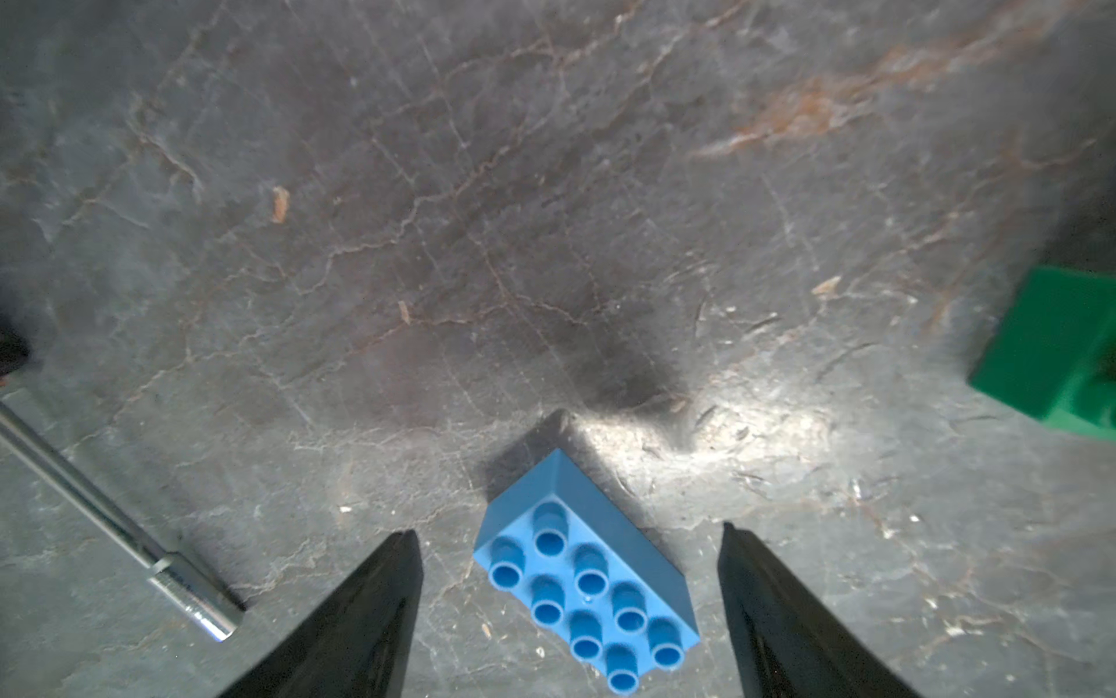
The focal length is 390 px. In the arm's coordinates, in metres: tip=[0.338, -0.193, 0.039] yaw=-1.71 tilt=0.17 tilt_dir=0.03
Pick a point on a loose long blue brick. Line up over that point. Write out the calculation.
Loose long blue brick: pixel (586, 591)
Going straight down, the gripper lands at: (564, 545)
Error right in the image ≈ 0.006 m
Error up in the image ≈ -0.013 m
Image right, in the arm's axes = (cos(yaw), sin(yaw)) = (cos(-1.71), sin(-1.71)) = (-0.139, -0.990)
Image up, in the arm's axes = (-sin(yaw), cos(yaw)) = (0.990, -0.139)
Move = error right × image right + error up × image up = 0.006 × (-0.139, -0.990) + (-0.013) × (0.990, -0.139) = (-0.014, -0.004) m
Target = tip + move = (0.338, -0.193) + (-0.014, -0.004) = (0.324, -0.197) m
Distance to move = √((-0.014)² + (-0.004)²) = 0.015 m
Lined up before moving (within 0.02 m)? 0.015 < 0.02, so yes
